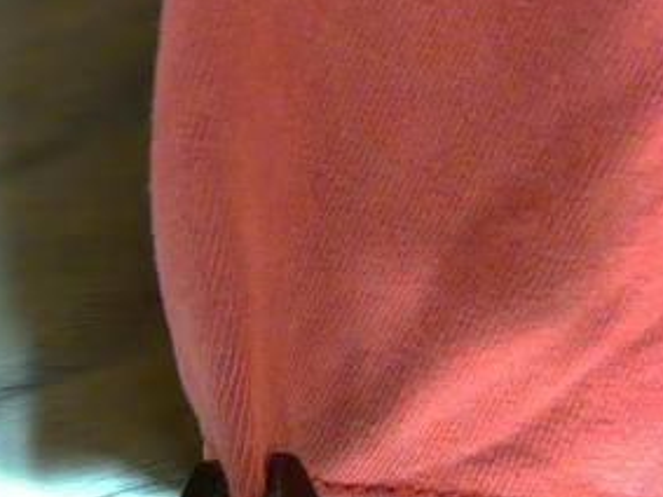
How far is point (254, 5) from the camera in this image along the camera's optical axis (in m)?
0.083

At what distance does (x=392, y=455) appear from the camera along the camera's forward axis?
9.8 centimetres

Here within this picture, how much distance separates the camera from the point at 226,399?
0.293ft

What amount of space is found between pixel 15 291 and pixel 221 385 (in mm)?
28

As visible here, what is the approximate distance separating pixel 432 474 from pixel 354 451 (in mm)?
11

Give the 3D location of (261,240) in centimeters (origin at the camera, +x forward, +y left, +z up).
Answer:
(8.9, 0.8, 0.1)

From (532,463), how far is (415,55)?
0.054 metres

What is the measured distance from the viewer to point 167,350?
93 millimetres

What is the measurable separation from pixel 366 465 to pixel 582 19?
0.059 meters

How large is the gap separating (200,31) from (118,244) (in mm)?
26

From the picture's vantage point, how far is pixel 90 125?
0.276 feet

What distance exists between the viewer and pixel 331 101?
8.9 centimetres

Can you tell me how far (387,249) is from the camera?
0.304ft

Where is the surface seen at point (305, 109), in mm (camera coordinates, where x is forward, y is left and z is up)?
(88, 3, 16)

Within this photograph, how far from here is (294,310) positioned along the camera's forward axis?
0.302 feet

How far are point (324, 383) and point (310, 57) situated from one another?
39mm

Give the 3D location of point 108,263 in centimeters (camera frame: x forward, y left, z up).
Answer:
(8.9, 2.7, -0.2)

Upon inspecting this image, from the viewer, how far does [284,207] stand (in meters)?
0.089
